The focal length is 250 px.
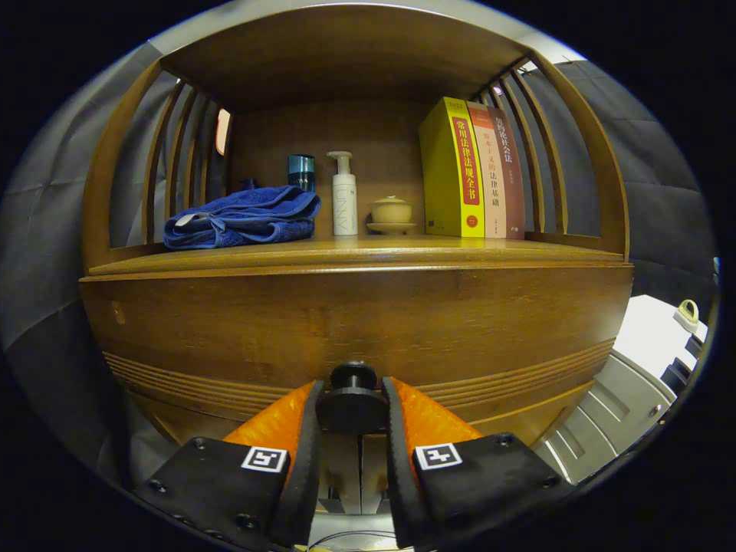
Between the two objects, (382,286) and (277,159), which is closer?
(382,286)

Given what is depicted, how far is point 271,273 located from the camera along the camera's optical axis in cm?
12.4

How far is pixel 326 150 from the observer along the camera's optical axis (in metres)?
0.473

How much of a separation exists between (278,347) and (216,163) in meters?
0.495

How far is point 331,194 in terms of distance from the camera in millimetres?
477

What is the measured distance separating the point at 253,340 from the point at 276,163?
0.489 metres

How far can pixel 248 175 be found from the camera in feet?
1.537

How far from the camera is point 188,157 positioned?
11.92 inches

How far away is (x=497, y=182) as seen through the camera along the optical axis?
1.070ft

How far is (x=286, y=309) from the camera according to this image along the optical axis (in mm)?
127

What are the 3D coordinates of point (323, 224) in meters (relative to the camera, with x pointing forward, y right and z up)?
(0.491, -0.088, 0.120)

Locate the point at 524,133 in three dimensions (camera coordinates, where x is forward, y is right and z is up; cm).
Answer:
(27.8, 25.7, 26.7)

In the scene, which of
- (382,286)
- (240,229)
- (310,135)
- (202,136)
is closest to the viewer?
(382,286)

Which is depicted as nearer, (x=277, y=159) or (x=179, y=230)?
(x=179, y=230)

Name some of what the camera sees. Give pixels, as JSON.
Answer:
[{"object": "round black drawer knob", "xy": [353, 399]}, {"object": "counter", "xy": [353, 250]}]

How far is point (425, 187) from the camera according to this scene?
0.473 meters

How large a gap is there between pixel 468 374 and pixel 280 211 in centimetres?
26.3

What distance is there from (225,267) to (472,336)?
0.486 ft
